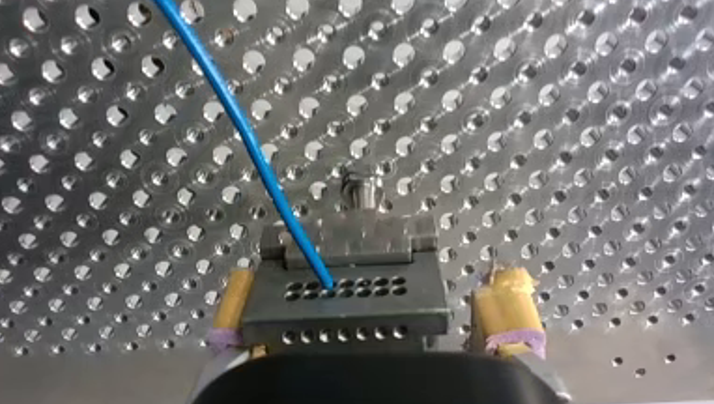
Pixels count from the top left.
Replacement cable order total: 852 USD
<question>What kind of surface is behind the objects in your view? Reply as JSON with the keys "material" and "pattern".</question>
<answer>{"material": "metal", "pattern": "many round holes"}</answer>
<question>What's the depth to the surface at (301, 103)? No need to be exact. Say it as you would aloud.</question>
<answer>two hundred thirty-four millimetres</answer>
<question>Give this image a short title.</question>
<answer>Blue cable at a connector block</answer>
<question>The surface at (116, 195) vs the surface at (159, 388): is the first one nearer the camera? (yes/no)</question>
<answer>yes</answer>
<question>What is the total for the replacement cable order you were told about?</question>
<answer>The order total is 852 USD.</answer>
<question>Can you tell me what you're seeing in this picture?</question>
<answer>A blue cable runs down to a dark block with rows of round holes, which sits in front of a shiny perforated metal surface with a yellow gripper finger on each side.</answer>
